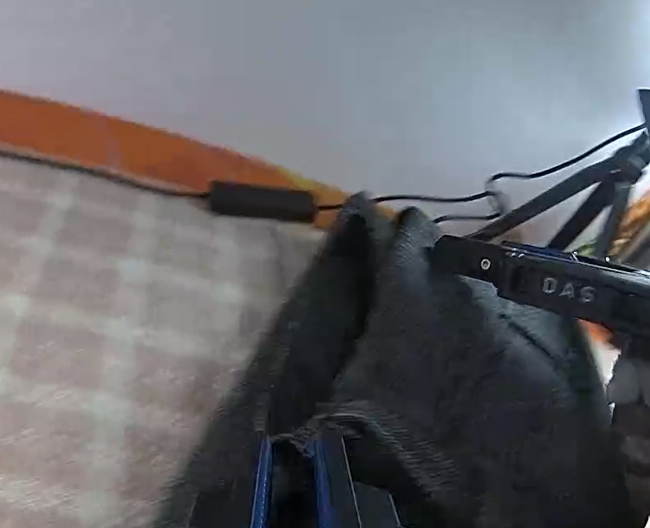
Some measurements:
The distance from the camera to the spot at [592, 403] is 19.5 centimeters.
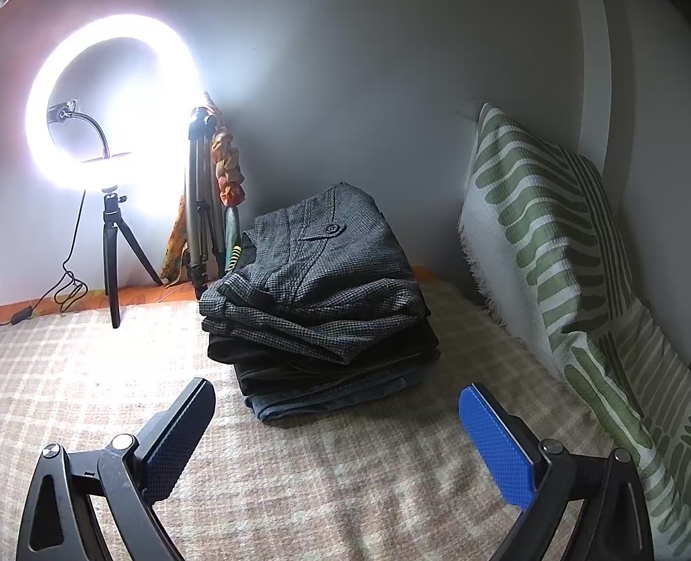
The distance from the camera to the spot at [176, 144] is 35.8 centimeters.
